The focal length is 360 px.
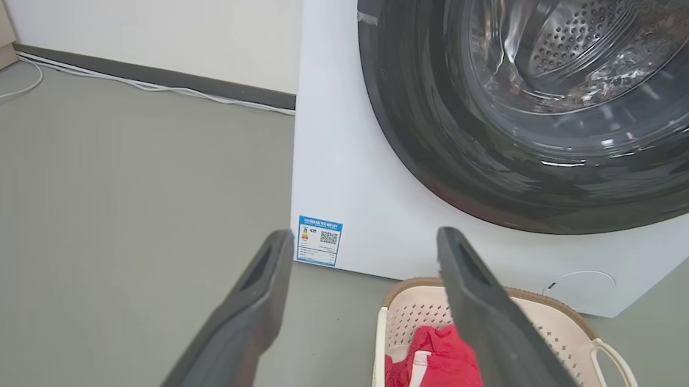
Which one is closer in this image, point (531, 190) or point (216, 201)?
point (531, 190)

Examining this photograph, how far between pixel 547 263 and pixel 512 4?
38.8 centimetres

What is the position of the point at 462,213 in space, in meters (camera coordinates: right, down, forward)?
(0.168, 0.029, 0.505)

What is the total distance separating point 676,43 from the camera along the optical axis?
13.50 inches

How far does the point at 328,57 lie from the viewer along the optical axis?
1.284 feet

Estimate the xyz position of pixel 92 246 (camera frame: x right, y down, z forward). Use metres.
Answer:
(-0.430, 0.091, 0.635)

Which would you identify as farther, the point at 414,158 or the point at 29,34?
the point at 29,34

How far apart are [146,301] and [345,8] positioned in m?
0.514

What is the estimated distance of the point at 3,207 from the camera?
676mm

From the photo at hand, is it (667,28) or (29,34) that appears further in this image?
(29,34)

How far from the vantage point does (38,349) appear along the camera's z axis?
50.2 centimetres

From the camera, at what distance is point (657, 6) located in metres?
0.328

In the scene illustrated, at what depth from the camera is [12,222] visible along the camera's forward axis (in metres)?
0.653

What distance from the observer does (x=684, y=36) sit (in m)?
0.337

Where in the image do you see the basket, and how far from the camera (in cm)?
[567, 333], 47.6 cm

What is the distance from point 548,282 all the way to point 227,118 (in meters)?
0.852

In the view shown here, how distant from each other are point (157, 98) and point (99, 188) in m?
0.385

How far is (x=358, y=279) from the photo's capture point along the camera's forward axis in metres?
0.635
